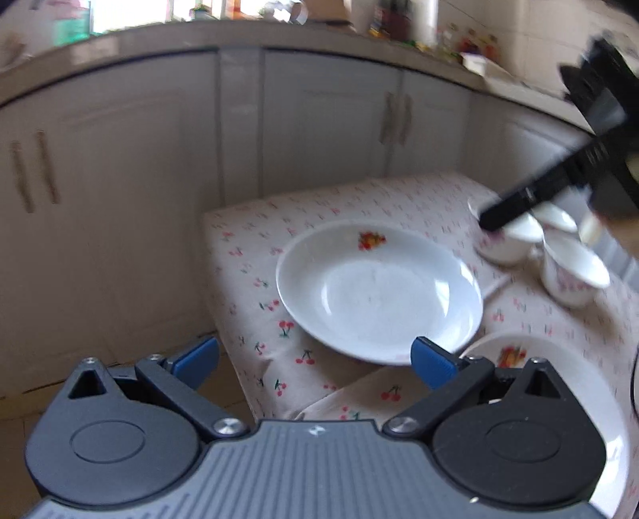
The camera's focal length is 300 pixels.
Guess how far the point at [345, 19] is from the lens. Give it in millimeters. 828
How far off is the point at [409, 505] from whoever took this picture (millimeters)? 36
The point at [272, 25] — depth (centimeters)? 39.0
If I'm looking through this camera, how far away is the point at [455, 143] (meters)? 0.896
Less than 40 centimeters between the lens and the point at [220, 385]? no
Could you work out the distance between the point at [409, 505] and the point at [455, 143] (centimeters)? 109.0
